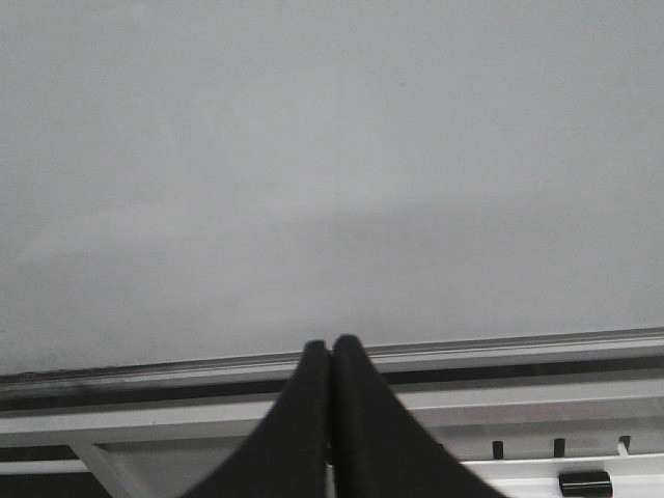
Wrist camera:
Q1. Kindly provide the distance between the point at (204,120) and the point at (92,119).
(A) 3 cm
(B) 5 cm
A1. B

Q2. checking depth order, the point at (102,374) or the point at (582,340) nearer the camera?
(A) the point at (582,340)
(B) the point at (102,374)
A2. A

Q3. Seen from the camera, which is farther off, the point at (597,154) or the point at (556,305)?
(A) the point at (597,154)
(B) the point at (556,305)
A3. B

